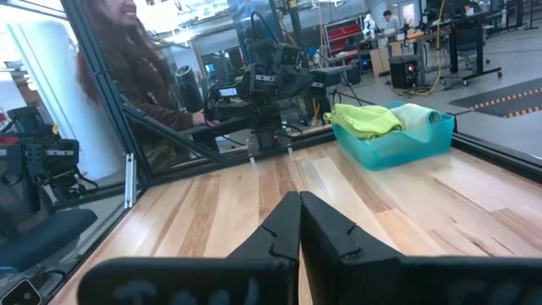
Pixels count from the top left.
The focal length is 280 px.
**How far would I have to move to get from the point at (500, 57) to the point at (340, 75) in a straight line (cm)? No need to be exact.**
536 cm

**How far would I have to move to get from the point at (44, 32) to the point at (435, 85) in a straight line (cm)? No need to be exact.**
531 cm

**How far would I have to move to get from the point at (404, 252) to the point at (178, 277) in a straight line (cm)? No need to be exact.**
35 cm

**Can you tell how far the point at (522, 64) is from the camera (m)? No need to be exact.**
4.15 m

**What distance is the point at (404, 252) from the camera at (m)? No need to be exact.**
0.33 m

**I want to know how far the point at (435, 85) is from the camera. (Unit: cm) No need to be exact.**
411 cm

